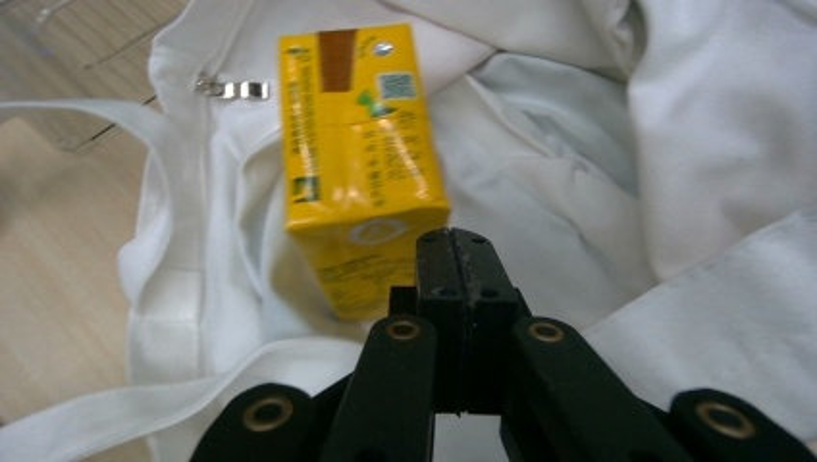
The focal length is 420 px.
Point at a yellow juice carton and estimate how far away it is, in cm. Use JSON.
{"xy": [367, 201], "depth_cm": 9.9}
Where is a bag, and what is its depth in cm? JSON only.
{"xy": [644, 106], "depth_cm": 14.3}
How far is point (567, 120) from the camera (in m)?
0.22
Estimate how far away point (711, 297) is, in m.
0.10
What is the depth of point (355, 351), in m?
0.14
